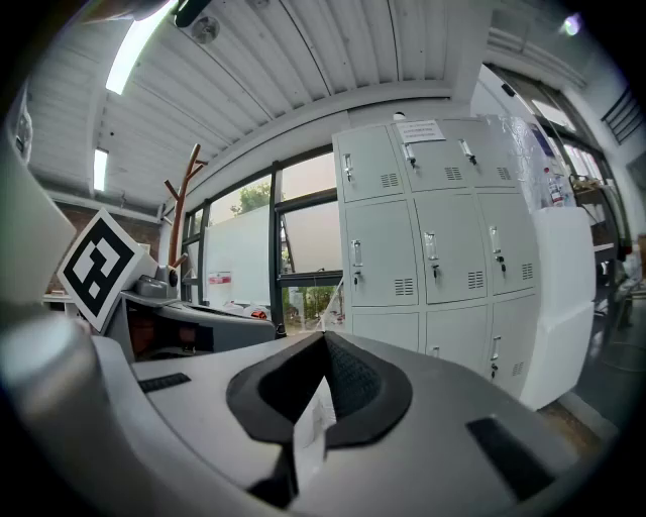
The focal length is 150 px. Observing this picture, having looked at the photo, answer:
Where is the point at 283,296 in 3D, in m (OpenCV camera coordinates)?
(-0.489, 0.427, 1.665)

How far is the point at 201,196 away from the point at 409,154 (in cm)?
328.3

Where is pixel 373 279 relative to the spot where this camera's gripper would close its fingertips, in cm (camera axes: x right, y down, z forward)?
(19.5, 2.8, 47.8)

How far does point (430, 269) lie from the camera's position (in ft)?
1.68

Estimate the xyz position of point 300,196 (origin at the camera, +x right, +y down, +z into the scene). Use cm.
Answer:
(-28.6, -68.5, 159.3)

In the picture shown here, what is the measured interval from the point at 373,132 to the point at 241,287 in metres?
2.10

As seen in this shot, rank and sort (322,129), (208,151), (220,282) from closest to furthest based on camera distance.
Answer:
1. (220,282)
2. (322,129)
3. (208,151)

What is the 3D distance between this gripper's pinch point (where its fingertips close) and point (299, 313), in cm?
185.4

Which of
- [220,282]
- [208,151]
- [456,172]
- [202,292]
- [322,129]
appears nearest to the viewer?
[456,172]

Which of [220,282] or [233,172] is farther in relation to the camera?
[233,172]

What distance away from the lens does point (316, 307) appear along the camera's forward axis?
1749 mm

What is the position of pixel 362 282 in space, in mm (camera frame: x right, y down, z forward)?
(147, 94, 598)

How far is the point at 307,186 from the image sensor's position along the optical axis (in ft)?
5.51

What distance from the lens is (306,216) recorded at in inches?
65.28

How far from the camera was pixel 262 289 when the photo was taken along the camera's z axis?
171.8 cm

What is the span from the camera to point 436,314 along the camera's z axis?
48.7 cm

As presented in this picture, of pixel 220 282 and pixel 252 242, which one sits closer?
pixel 220 282

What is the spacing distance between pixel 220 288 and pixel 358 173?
1.33 metres

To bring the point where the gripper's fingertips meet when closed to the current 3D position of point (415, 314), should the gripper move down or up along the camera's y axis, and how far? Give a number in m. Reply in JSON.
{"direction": "down", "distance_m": 0.160}

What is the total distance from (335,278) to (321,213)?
714mm

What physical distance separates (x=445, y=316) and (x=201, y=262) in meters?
3.12

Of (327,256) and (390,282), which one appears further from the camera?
(327,256)

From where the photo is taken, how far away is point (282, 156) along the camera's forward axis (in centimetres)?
171.9

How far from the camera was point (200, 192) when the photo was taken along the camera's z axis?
215.5 cm

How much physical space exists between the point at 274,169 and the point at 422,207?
187.7 centimetres

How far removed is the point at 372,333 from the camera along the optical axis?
0.56 m

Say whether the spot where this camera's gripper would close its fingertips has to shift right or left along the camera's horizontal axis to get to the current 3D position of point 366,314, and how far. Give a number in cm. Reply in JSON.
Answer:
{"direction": "right", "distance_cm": 17.0}
